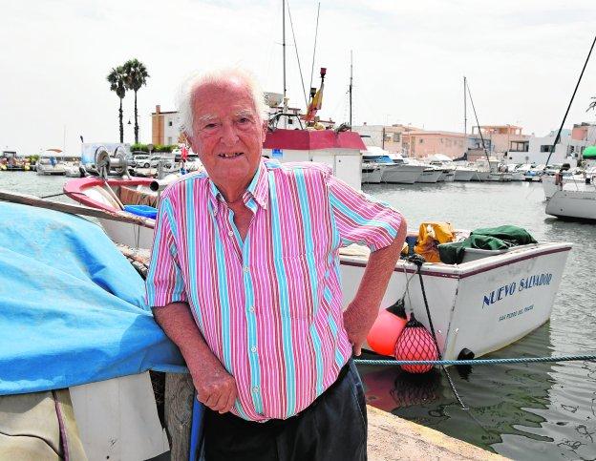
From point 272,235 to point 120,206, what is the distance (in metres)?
8.62

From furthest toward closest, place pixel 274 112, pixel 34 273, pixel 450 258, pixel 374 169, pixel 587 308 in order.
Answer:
pixel 374 169 > pixel 274 112 > pixel 587 308 > pixel 450 258 > pixel 34 273

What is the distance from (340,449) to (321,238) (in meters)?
0.74

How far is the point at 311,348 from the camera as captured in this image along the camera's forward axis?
1893 millimetres

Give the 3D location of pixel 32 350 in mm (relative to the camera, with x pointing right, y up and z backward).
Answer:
(-829, -376, -1810)

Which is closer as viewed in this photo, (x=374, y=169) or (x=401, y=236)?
(x=401, y=236)

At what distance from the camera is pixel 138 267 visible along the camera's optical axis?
9.72 ft

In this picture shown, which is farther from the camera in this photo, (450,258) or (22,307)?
(450,258)

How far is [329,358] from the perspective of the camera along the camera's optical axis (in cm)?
195

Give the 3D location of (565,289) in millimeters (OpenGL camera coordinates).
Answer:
(5786, -1279, -12500)

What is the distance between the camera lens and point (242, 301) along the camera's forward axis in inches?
72.8

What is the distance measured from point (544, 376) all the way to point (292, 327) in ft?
21.4

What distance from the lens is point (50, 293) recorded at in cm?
207

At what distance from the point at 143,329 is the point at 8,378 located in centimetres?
46

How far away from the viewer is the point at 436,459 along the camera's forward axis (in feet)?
10.1

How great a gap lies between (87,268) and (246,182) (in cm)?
89

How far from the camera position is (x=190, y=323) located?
1.97 m

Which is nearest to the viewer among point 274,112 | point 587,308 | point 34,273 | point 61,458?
point 61,458

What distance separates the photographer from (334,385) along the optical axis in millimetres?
2023

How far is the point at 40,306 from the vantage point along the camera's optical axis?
1976 millimetres

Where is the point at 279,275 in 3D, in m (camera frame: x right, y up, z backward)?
(-0.06, -0.14, -1.85)

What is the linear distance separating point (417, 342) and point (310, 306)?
15.0 feet

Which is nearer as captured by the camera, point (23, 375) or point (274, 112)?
point (23, 375)
